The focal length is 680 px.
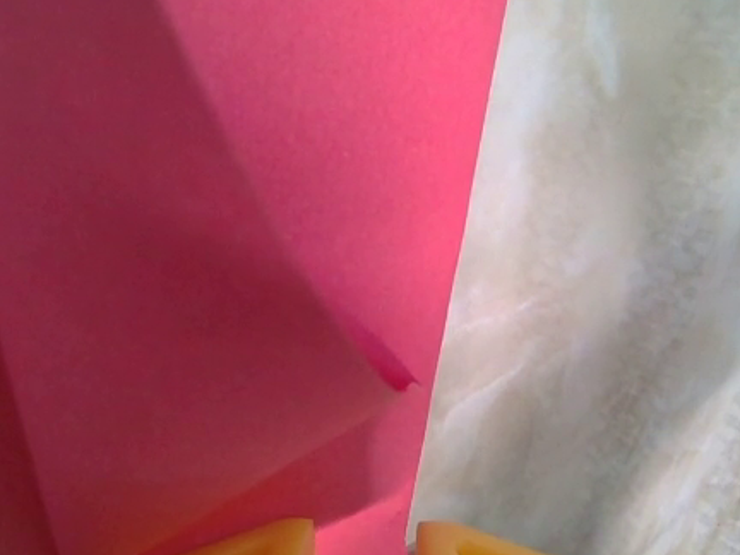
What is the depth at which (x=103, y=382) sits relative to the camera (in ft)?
0.204

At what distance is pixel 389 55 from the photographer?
76 mm

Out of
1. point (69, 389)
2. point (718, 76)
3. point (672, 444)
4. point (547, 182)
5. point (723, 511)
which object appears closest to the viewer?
point (69, 389)

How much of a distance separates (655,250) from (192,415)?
0.115m

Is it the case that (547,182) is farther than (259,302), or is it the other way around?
(547,182)

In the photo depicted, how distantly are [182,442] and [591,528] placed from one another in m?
0.138

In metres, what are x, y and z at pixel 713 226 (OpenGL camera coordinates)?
(0.086, 0.013, -0.170)

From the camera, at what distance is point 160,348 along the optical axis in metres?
0.065

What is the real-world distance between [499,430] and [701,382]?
0.111 metres

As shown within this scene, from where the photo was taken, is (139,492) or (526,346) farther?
(526,346)

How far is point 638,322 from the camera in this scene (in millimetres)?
154

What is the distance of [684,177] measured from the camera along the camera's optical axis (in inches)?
5.86

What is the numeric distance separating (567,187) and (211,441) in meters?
0.074

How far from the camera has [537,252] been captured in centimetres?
11.4

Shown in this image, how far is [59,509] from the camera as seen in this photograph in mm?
63

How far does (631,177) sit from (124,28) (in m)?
0.103

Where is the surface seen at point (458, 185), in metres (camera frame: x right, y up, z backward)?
(0.012, 0.012, -0.091)

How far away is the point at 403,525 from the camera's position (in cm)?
10.7

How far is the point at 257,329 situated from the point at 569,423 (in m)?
0.093

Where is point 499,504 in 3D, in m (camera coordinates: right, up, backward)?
(0.026, -0.045, -0.132)

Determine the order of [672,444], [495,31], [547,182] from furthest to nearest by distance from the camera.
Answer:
[672,444]
[547,182]
[495,31]

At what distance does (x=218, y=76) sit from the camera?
62 mm

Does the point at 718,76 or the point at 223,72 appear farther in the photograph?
the point at 718,76
